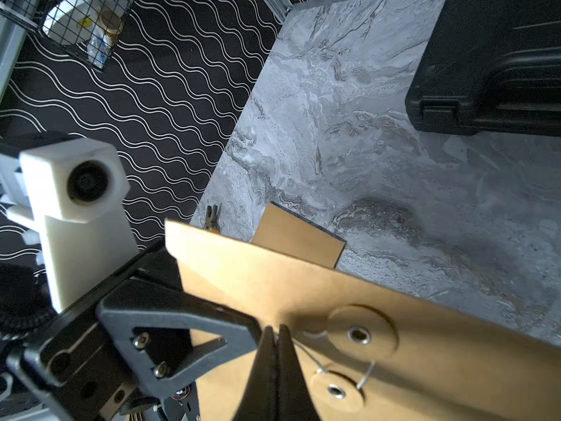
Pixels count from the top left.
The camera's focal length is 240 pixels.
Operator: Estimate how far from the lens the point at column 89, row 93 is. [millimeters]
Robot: about 452 millimeters
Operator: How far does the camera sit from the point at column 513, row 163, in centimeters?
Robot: about 24.8 centimeters
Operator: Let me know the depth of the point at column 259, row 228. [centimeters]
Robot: about 45.0 centimeters
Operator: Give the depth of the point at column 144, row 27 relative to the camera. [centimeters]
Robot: about 47.1 centimeters
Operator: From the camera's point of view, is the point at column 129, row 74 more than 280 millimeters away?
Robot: yes
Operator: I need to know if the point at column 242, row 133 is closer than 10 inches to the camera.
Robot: no
